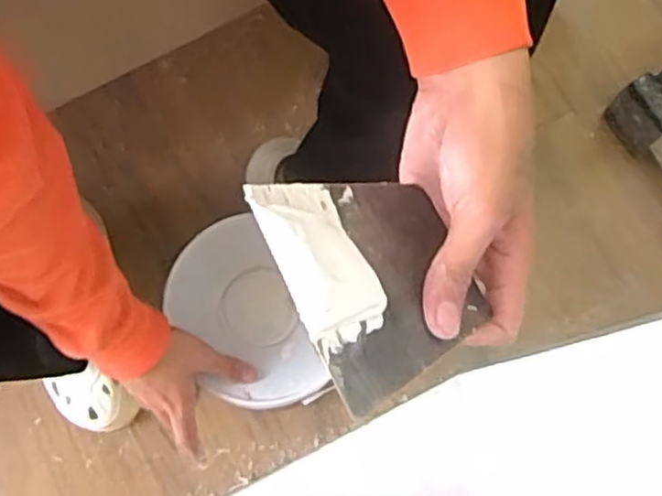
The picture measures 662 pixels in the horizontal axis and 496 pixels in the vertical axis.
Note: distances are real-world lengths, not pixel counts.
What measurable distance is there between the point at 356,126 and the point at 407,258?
0.216 metres

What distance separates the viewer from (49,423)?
0.797 metres

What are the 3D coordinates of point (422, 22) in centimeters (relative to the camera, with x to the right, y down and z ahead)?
(4.2, -10.4, 33.2)

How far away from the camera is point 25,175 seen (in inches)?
14.64

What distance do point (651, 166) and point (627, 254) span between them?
0.115 m

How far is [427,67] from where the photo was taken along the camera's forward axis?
0.339 meters

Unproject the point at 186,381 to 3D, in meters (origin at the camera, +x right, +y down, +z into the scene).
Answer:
(-0.115, 0.106, 0.561)

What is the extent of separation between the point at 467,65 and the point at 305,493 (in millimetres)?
578

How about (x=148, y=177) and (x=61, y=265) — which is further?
(x=148, y=177)

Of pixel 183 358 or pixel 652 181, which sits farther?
pixel 652 181

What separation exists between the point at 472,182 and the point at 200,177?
620mm

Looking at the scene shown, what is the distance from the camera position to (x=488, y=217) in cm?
31.6

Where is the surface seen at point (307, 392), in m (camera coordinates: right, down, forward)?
(-0.021, 0.125, 0.621)

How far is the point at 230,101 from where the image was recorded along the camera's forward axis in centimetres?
91.3

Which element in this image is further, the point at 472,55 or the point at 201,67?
the point at 201,67

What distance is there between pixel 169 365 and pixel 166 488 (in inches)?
11.57

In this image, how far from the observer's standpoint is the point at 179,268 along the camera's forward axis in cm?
63.6

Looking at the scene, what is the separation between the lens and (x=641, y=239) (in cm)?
86.9

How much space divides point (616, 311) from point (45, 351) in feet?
2.032

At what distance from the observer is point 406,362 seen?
314 millimetres

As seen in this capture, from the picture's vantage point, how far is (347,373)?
0.299 m

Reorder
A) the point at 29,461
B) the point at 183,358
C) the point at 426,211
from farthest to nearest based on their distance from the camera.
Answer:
1. the point at 29,461
2. the point at 183,358
3. the point at 426,211

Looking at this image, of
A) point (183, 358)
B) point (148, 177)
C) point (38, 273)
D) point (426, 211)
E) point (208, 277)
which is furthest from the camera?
point (148, 177)
